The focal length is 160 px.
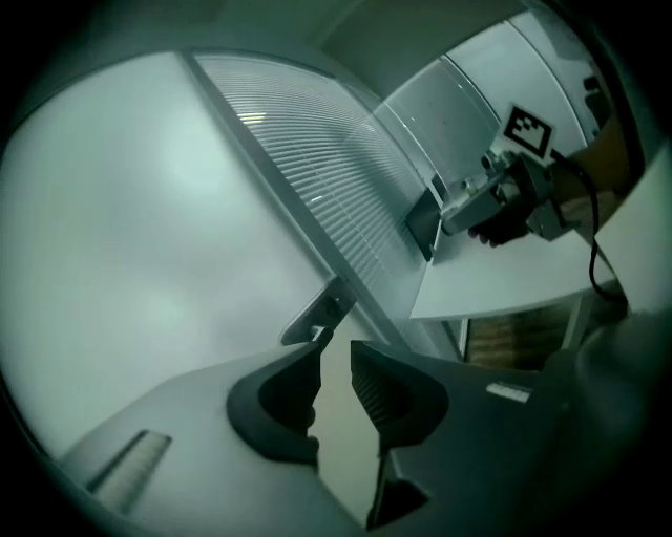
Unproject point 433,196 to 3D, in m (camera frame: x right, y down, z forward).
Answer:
(0.743, -0.541, 1.057)

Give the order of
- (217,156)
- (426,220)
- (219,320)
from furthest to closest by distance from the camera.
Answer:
(426,220)
(217,156)
(219,320)

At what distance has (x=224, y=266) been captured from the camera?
0.24 m

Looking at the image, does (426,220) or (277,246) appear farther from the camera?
(426,220)

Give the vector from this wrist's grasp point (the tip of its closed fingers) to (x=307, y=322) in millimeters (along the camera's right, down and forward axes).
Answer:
(-59, 42, 147)

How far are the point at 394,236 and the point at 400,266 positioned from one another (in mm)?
129

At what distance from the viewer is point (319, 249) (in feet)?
1.16

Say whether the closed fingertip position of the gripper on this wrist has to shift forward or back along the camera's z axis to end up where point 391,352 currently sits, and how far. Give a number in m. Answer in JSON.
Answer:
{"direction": "back", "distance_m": 0.037}

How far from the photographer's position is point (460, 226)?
0.541 ft

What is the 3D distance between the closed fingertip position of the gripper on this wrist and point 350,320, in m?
0.28

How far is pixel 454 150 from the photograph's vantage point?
1.53 m

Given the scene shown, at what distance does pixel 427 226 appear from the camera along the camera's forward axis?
75.0cm

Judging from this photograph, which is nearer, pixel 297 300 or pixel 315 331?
pixel 315 331

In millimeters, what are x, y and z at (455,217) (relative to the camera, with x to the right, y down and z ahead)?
(146, -60, 165)

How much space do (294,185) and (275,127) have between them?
0.830ft

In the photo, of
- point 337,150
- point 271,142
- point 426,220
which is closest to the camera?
point 271,142

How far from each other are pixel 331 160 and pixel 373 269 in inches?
16.36

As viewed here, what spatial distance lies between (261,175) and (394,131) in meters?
1.55

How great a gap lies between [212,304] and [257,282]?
88 millimetres

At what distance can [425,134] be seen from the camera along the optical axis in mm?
1629

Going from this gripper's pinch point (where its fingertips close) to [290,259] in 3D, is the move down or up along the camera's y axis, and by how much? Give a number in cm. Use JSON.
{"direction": "up", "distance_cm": 6.8}

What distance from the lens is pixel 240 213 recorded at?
0.28 meters

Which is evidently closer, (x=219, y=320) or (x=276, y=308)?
(x=219, y=320)

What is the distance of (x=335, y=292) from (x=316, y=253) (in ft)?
0.33

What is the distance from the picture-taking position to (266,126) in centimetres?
37.4

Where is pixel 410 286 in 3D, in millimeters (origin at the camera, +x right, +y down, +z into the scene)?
(283, 80, 579)

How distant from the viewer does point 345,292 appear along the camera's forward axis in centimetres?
32.0
